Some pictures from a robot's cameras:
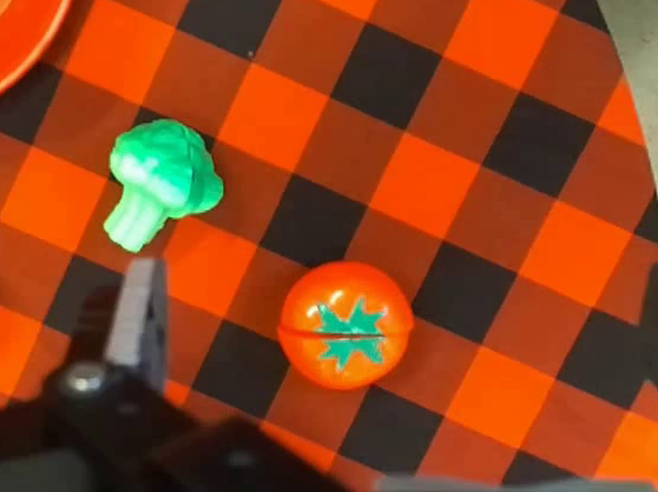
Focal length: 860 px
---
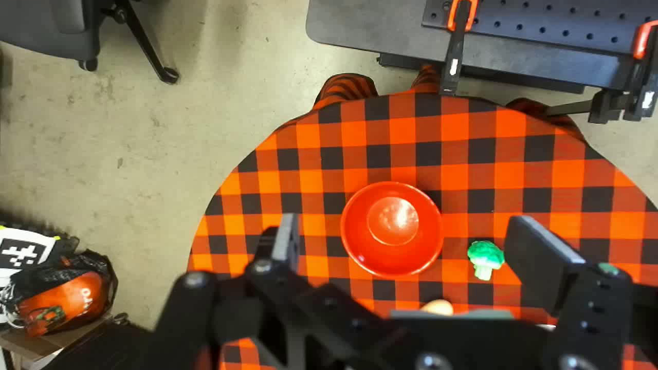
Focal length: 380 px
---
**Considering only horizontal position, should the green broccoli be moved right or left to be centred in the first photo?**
right

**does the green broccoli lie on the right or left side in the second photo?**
right

